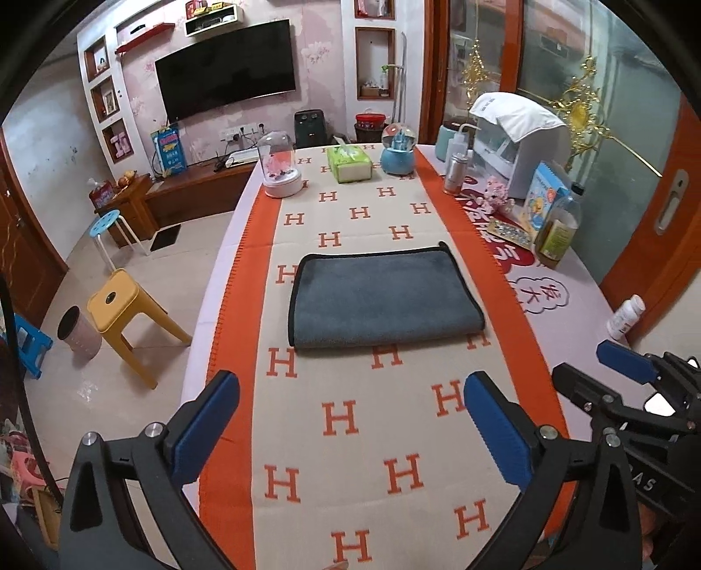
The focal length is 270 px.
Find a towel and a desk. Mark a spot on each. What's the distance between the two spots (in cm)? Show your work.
Towel: pixel (381, 298), depth ≈ 42.6 cm
Desk: pixel (570, 316), depth ≈ 40.1 cm
Difference across the image ≈ 38.8 cm
Depth difference = 42.6 - 40.1 = 2.5 cm
Distance = sqrt(difference across the image^2 + depth difference^2) = sqrt(38.8^2 + 2.5^2) = 38.9 cm
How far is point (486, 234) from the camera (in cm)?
54.9
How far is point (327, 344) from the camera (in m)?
0.37
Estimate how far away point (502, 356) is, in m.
0.36
